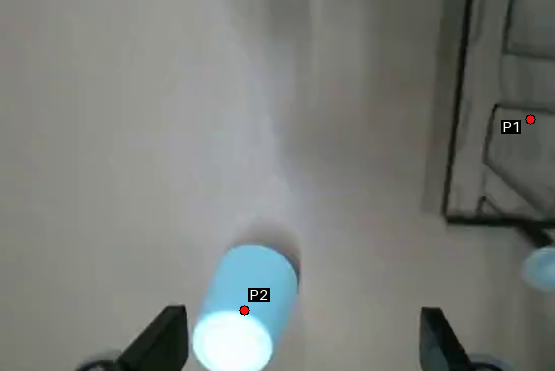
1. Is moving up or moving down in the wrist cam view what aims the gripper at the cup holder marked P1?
Up
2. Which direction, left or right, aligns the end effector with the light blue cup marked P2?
Left
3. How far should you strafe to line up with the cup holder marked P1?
Right by 16.0 centimetres
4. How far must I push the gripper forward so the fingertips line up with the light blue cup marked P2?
11.1 centimetres
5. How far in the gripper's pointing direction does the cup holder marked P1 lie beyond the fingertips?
15.8 centimetres
